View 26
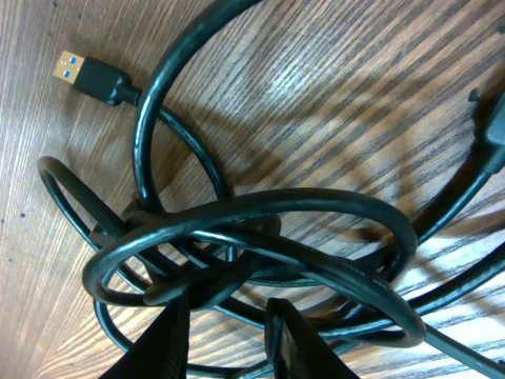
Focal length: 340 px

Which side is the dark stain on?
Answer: right
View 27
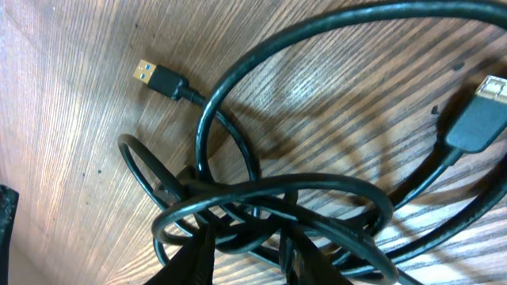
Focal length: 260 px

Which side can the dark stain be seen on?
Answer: right
